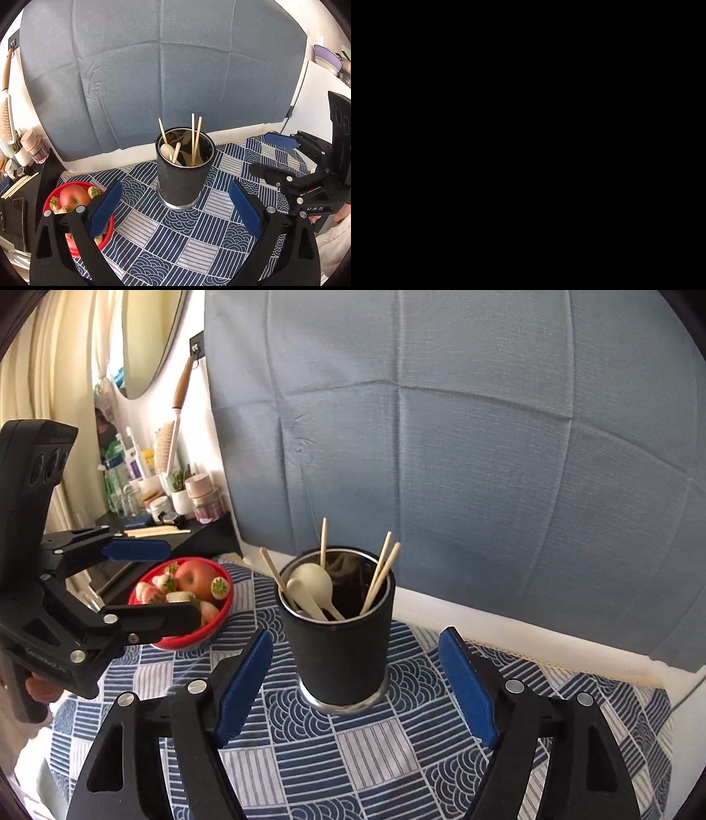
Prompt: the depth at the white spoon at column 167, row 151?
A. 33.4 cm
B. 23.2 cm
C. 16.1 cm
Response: B

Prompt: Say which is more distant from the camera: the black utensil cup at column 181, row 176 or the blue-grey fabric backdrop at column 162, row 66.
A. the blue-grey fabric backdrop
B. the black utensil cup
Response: A

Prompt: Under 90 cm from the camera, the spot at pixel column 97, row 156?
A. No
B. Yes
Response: B

